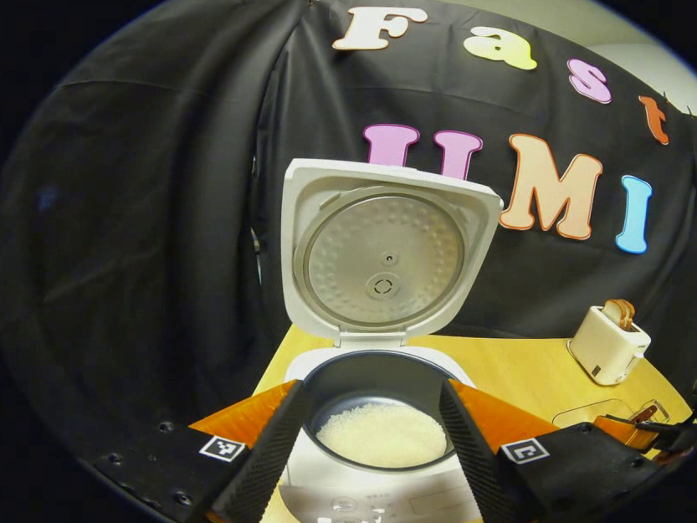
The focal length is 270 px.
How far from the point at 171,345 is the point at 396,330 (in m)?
0.51

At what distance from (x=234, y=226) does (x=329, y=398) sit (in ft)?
1.62

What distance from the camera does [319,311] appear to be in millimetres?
305

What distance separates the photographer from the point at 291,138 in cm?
60.6

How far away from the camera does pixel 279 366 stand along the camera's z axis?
0.47 metres

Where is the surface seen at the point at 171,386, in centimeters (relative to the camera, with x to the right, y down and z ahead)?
(-43.6, 32.7, 46.8)

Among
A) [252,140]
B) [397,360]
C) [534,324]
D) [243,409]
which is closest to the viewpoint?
[243,409]

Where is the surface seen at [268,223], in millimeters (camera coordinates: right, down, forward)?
(-210, -111, 667)

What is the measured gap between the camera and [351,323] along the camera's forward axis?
1.054ft

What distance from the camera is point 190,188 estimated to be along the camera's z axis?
48.2 centimetres

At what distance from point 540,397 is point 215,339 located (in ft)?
2.59

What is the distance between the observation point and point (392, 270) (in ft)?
0.94

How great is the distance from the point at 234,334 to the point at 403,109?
2.677ft

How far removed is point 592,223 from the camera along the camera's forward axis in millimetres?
521

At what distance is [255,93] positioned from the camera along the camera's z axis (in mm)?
526

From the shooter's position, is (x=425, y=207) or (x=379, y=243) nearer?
(x=425, y=207)

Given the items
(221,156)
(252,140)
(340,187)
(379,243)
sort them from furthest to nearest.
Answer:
(252,140) → (221,156) → (379,243) → (340,187)

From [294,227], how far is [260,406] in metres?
0.18

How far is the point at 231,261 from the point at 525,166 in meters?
0.79

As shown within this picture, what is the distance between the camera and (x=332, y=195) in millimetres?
235

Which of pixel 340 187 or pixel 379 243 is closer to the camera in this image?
pixel 340 187

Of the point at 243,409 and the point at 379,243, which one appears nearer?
the point at 243,409

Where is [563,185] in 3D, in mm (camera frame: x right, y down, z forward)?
(562, -242, 512)
